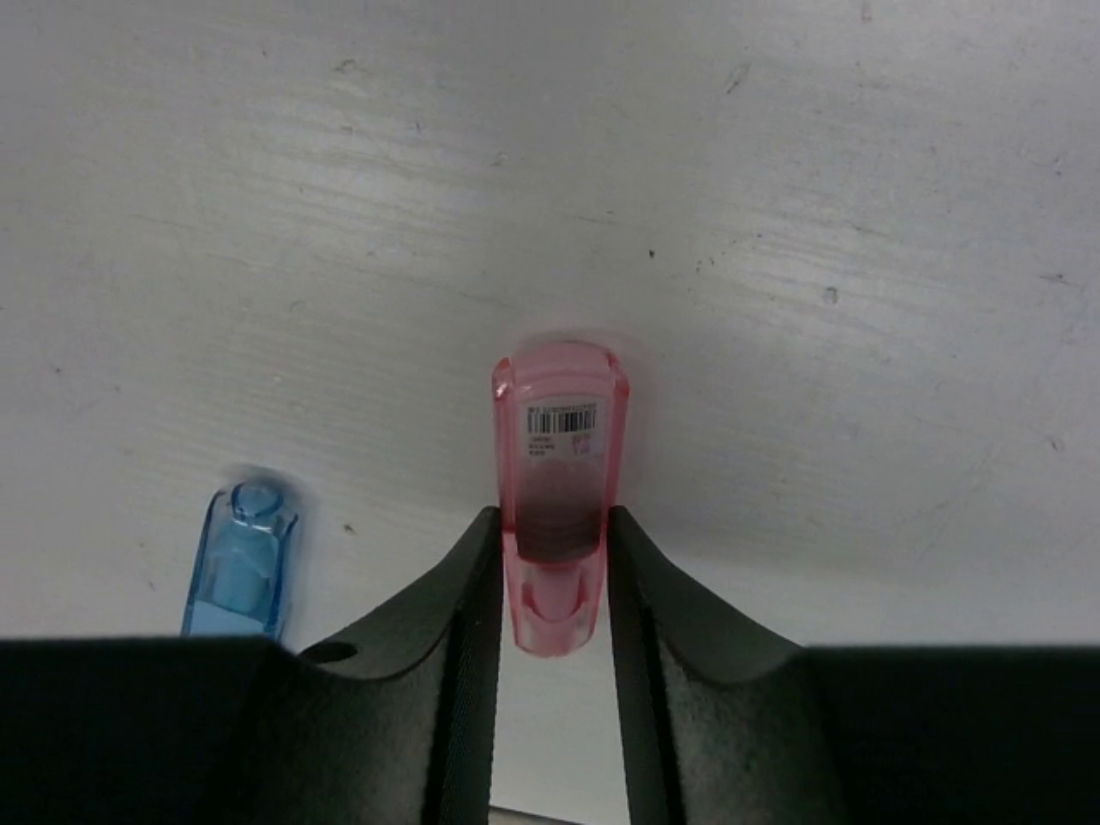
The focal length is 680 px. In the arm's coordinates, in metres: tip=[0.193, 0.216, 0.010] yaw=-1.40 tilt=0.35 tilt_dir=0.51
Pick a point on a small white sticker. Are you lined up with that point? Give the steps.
Small white sticker: pixel (561, 423)
Going straight down, the gripper lands at: (557, 504)
Error right in the picture ≈ 0.001 m
Error up in the picture ≈ 0.026 m
Picture right, in the arm's axes = (cos(yaw), sin(yaw)) = (cos(-1.40), sin(-1.40)) = (0.170, -0.985)
Picture up, in the arm's axes = (-sin(yaw), cos(yaw)) = (0.985, 0.170)
Move = error right × picture right + error up × picture up = 0.001 × (0.170, -0.985) + 0.026 × (0.985, 0.170) = (0.026, 0.003) m
New position = tip + move = (0.193, 0.216) + (0.026, 0.003) = (0.219, 0.219) m
Distance to move = √(0.026² + 0.003²) = 0.026 m
Lined up (within 0.02 m)? 0.026 ≥ 0.02, so no
